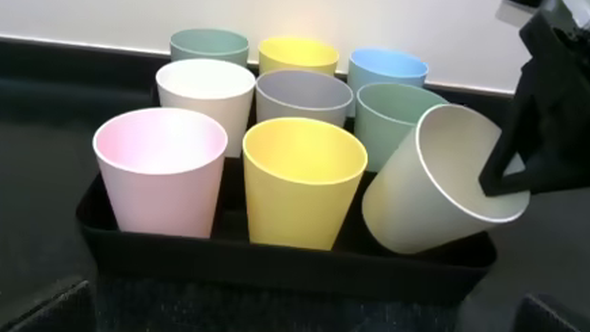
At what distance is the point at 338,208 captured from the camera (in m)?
0.263

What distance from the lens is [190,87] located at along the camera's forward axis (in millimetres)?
365

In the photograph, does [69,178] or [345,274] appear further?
[69,178]

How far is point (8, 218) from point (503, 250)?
37.9cm

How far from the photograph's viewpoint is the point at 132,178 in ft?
0.773

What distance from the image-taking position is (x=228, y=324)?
0.259m

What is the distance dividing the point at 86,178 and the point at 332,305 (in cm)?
23.4

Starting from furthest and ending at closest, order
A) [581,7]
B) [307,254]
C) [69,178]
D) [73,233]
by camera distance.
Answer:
[69,178], [73,233], [307,254], [581,7]

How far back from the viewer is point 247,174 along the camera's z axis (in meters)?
0.263

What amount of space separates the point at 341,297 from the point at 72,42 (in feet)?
1.382

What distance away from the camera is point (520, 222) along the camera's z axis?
1.272 ft

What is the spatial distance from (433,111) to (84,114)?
0.367 meters

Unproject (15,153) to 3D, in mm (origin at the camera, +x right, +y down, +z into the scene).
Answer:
(-251, -11, 385)

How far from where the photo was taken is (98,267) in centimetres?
27.9

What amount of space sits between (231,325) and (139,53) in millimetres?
350

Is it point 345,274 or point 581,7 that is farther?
point 345,274

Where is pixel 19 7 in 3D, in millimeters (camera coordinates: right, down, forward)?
(-305, -176, 478)

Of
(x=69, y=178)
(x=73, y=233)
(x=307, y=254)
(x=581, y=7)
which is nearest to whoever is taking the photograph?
(x=581, y=7)

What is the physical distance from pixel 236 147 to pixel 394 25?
0.775 feet

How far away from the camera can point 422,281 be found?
0.275 m

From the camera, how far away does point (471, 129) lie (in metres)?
0.274

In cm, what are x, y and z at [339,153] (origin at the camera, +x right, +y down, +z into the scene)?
(2.9, -0.8, 29.2)

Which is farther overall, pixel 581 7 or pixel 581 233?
pixel 581 233
